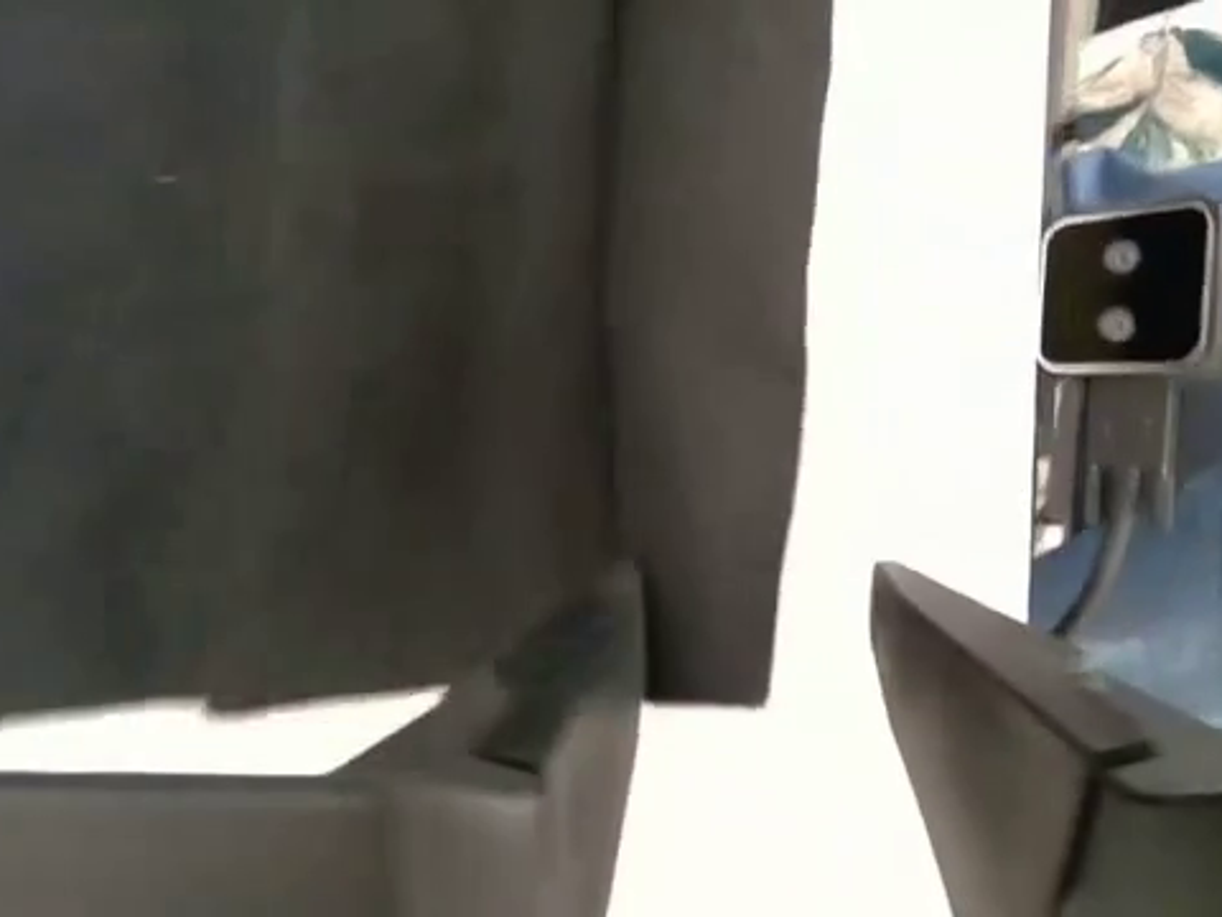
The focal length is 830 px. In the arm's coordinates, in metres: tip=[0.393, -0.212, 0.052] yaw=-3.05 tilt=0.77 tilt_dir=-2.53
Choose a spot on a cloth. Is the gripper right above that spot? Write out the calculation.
Cloth: pixel (332, 268)
Where the gripper would land: (750, 609)
Error right in the picture ≈ -0.041 m
Error up in the picture ≈ 0.048 m
Picture right, in the arm's axes = (cos(yaw), sin(yaw)) = (cos(-3.05), sin(-3.05)) = (-0.996, -0.091)
Picture up, in the arm's axes = (-sin(yaw), cos(yaw)) = (0.091, -0.996)
Move = error right × picture right + error up × picture up = -0.041 × (-0.996, -0.091) + 0.048 × (0.091, -0.996) = (0.045, -0.044) m
Target = tip + move = (0.393, -0.212) + (0.045, -0.044) = (0.438, -0.256) m
Distance to move = √(0.045² + (-0.044)²) = 0.063 m
Lined up (within 0.02 m)? 0.063 ≥ 0.02, so no
